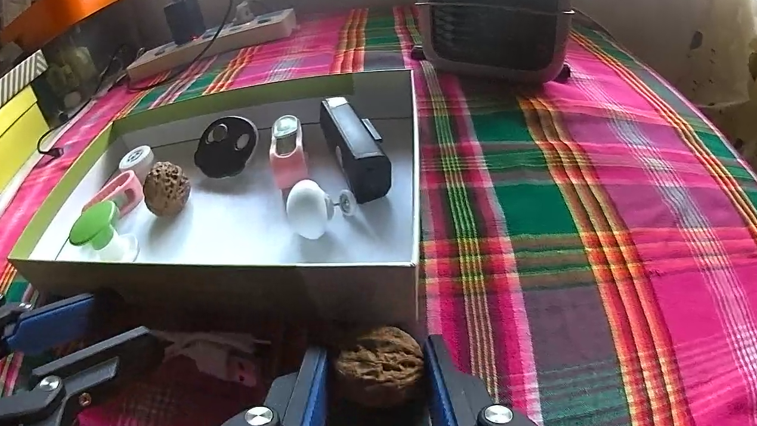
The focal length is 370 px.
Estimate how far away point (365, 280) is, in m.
0.117
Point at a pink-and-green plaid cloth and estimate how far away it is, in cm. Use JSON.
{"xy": [609, 266], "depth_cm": 14.3}
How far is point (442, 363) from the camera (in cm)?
10.2
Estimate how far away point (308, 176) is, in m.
0.198
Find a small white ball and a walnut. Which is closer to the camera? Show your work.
Small white ball: pixel (308, 204), depth ≈ 15.4 cm
Walnut: pixel (165, 185), depth ≈ 17.8 cm
Depths: 15.4 < 17.8
Closer: small white ball
